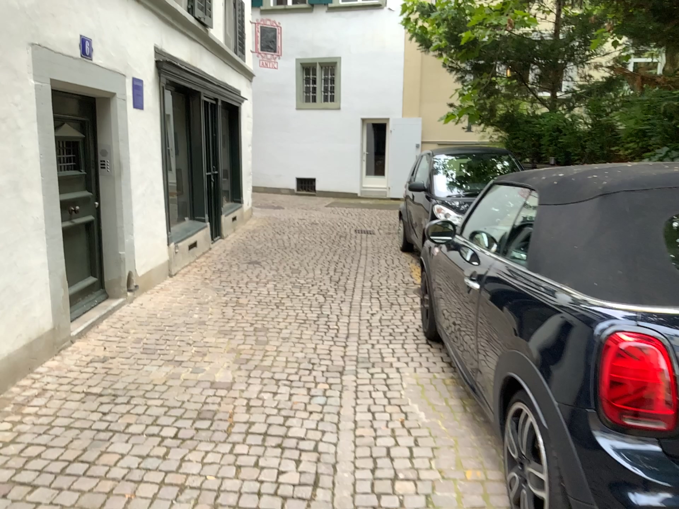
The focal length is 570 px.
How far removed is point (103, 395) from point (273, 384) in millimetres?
1031

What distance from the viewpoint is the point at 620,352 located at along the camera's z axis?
1701 mm

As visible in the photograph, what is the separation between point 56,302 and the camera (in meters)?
3.81

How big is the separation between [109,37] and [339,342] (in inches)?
124

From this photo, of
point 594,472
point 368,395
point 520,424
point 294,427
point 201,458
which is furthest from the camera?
point 368,395

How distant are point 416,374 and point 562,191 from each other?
1.90m

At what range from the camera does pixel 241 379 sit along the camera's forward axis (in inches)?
148

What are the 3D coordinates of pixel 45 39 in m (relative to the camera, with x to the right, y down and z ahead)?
(-1.86, -1.39, 3.66)

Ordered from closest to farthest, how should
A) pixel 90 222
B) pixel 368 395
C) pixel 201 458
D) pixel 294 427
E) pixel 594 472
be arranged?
pixel 594 472, pixel 201 458, pixel 294 427, pixel 368 395, pixel 90 222

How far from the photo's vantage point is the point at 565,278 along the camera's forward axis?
214cm

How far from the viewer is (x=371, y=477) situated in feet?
8.73

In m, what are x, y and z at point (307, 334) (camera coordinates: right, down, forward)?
(-0.22, 0.66, 4.74)

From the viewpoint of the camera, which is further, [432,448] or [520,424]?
[432,448]

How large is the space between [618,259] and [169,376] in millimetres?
2851

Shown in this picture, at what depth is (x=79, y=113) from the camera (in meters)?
4.48

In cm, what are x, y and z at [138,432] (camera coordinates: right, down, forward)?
(-103, 93, 298)

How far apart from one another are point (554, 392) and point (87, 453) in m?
2.16

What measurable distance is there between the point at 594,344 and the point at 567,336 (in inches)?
4.9

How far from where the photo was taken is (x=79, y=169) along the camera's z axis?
4469 millimetres

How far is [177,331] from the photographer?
184 inches

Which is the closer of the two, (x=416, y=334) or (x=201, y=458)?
(x=201, y=458)

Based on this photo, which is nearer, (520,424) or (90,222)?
(520,424)

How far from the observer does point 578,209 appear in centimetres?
227
